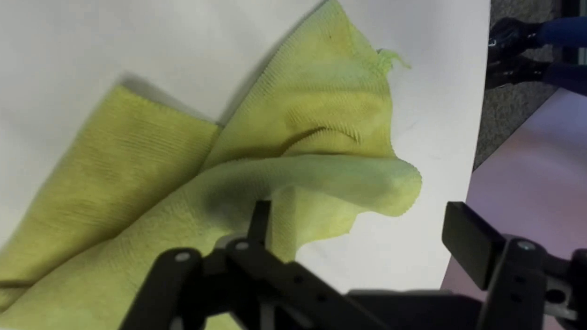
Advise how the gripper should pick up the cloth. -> Pinch a raised fold gently
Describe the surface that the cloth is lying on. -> The cloth is lying on a smooth white surface.
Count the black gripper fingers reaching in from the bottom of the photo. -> Two
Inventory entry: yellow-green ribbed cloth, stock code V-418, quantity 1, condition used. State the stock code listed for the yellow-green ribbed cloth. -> V-418
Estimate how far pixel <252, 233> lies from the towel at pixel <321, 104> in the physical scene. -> 0.09 m
